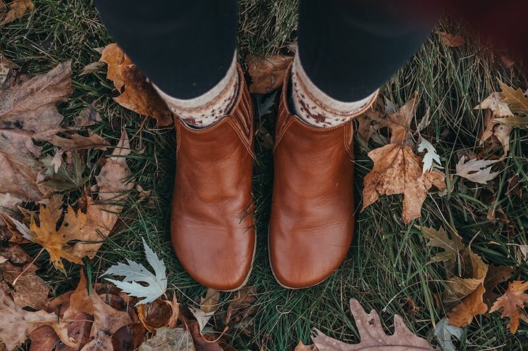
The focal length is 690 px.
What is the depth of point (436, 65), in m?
0.92
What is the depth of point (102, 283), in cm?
88.7
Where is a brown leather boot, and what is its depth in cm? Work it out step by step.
Location: (216, 197)
Edges: (210, 287), (238, 69)
Span in the image = sqrt((238 - 210)^2 + (287 - 69)^2) = 220 px
True span: about 27.1 cm
Distance = focal length * true span / span in the image = 690 * 27.1 / 220 = 85.0 cm
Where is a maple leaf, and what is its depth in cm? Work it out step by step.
Location: (134, 86)
Edges: (103, 49), (166, 125)
Span in the image = sqrt((166 - 103)^2 + (125 - 49)^2) = 99 px
True span: about 12.8 cm
Distance = focal length * true span / span in the image = 690 * 12.8 / 99 = 89.2 cm
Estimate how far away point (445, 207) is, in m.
0.89
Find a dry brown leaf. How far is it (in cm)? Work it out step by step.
Location: (109, 199)
Edges: (84, 256), (127, 135)
Span in the image = sqrt((127 - 84)^2 + (256 - 135)^2) = 128 px
True span: about 16.6 cm
Distance = focal length * true span / span in the image = 690 * 16.6 / 128 = 89.5 cm
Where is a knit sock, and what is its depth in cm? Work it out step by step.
Location: (321, 102)
Edges: (292, 87), (354, 116)
Span in the image = sqrt((354 - 292)^2 + (116 - 87)^2) = 68 px
True span: about 6.8 cm
Distance = focal length * true span / span in the image = 690 * 6.8 / 68 = 69.0 cm
